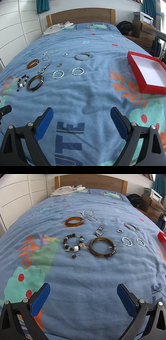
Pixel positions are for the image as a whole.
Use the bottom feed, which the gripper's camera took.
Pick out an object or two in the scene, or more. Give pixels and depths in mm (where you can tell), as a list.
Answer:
- silver chain (89, 215)
- watch (99, 230): 271 mm
- beaded bracelet (73, 243)
- thin silver bangle (131, 227)
- dark brown bangle (102, 247)
- amber bangle (74, 221)

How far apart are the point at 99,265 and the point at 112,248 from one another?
2.85 inches

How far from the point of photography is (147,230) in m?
0.317

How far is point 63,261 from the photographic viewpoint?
18.9 cm

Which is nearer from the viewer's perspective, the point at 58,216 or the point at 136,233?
the point at 136,233

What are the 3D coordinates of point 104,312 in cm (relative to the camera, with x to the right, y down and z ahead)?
(4.2, 10.6, 11.9)

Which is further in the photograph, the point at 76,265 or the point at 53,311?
the point at 76,265

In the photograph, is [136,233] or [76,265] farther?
[136,233]

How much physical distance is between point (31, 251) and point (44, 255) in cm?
5.7

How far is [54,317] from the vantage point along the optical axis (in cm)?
11.3

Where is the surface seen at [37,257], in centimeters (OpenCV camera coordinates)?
(-12.9, 0.1, 19.5)

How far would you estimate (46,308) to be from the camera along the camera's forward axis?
0.122m

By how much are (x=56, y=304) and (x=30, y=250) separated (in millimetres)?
185

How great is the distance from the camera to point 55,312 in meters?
0.120

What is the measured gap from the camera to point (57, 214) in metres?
0.362

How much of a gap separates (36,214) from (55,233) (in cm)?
34.1

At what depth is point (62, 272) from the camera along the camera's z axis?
6.67 inches

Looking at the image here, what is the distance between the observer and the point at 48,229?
27.0cm
